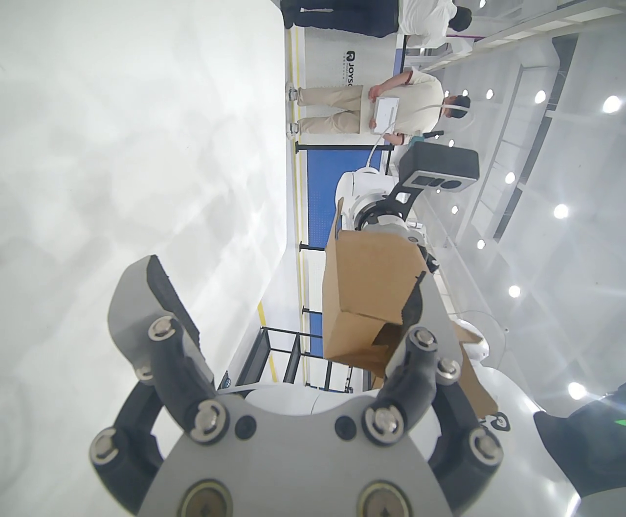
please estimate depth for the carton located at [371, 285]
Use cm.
18.2 centimetres
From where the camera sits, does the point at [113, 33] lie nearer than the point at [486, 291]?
yes
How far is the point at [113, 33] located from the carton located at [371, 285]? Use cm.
27.3 centimetres
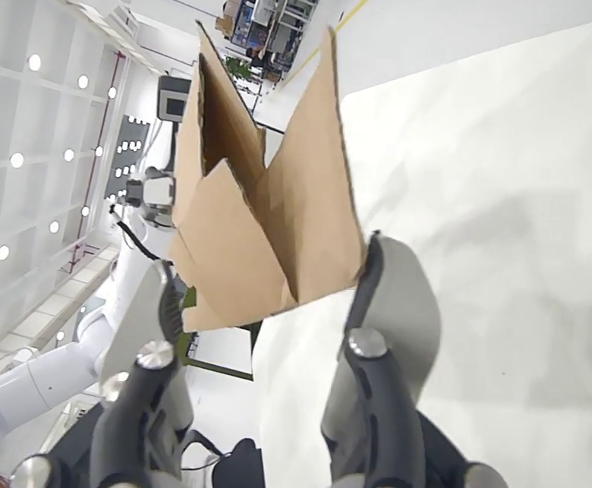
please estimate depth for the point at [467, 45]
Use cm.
147.1 centimetres
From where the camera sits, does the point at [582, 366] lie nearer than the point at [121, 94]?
yes
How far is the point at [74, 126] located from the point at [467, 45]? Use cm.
616.0 centimetres
